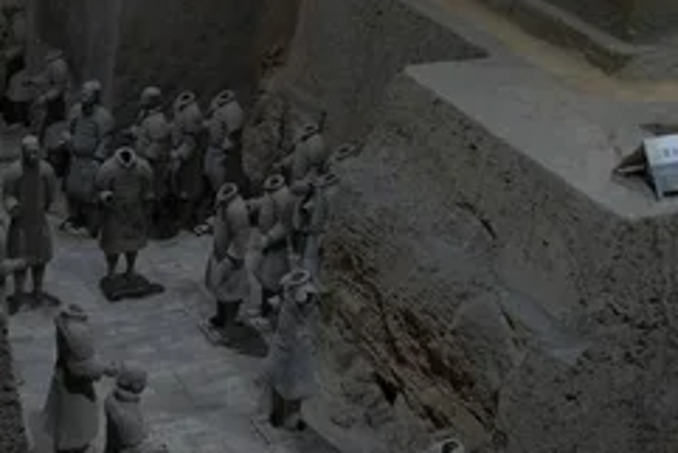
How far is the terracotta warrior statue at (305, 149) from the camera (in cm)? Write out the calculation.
Endpoints: (307, 124), (307, 178)
Real size ~ 33.8 cm
Size in the image = 178 - 124 = 54 px
Focal length ~ 1350 px
Distance from the camera = focal length * real size / size in the image = 1350 * 33.8 / 54 = 845.0 cm
